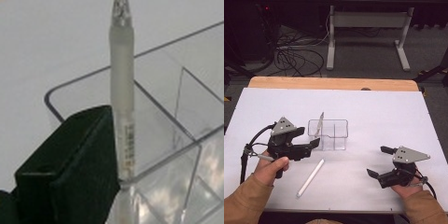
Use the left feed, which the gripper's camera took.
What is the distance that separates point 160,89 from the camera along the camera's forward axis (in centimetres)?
21.7

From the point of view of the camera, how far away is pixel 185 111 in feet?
0.746

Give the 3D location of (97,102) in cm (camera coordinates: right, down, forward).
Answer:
(-0.6, -0.4, 19.3)

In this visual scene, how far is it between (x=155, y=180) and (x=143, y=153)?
63 millimetres

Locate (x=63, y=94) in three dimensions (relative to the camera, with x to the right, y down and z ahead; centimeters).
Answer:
(-2.1, -0.8, 17.9)

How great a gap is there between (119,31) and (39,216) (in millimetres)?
115

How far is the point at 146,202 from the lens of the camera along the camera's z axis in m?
0.163

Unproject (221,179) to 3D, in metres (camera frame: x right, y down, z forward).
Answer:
(0.063, 0.039, 0.204)

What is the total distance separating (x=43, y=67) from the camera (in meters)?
0.347

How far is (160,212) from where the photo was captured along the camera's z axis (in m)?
0.181

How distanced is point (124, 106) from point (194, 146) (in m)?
0.045

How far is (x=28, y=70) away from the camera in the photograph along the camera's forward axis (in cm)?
34.5

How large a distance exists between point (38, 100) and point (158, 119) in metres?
0.154

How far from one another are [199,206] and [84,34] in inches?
8.85

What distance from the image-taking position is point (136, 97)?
0.618ft

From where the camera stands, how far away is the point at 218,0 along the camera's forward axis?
0.430 m

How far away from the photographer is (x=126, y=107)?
18.6 centimetres

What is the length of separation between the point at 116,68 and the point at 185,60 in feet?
0.177
